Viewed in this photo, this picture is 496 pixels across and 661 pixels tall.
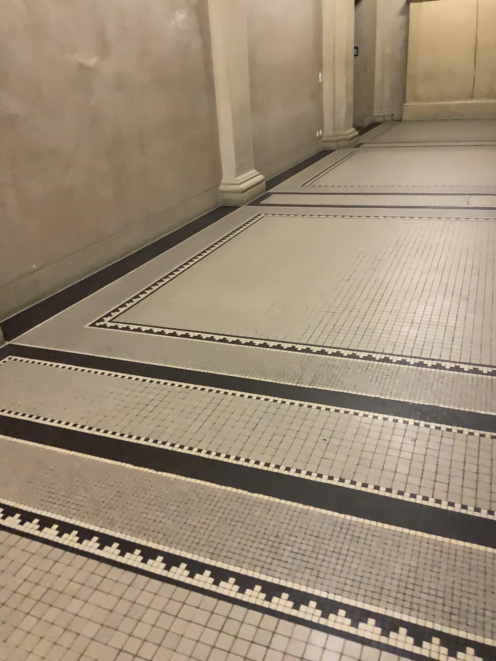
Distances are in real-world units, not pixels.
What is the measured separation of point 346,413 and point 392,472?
15.8 inches

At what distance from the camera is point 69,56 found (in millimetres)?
3734

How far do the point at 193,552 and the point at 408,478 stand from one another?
77 cm

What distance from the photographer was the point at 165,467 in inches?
80.6

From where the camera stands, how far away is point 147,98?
4.66 metres

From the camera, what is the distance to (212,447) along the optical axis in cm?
215

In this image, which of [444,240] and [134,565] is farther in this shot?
[444,240]

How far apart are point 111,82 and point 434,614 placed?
161 inches

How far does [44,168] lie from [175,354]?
1675 millimetres

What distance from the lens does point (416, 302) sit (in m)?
3.30

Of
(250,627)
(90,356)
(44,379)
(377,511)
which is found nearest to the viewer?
(250,627)

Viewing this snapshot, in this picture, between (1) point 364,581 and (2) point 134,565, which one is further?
(2) point 134,565

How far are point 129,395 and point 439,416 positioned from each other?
1.37 metres

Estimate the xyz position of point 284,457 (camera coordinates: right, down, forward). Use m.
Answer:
(0.14, 0.50, 2.06)

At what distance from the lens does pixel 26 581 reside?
5.30 ft

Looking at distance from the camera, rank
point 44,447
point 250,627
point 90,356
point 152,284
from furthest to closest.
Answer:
point 152,284, point 90,356, point 44,447, point 250,627

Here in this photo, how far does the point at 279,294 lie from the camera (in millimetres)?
3568

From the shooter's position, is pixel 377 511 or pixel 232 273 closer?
pixel 377 511

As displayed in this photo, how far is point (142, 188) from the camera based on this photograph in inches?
186

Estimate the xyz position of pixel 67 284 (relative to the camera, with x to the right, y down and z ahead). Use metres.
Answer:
(-1.30, -0.28, 3.97)

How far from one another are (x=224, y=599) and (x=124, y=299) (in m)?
2.47

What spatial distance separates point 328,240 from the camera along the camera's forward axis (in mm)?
4605

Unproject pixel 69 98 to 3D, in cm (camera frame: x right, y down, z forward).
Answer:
(-122, -155, 377)
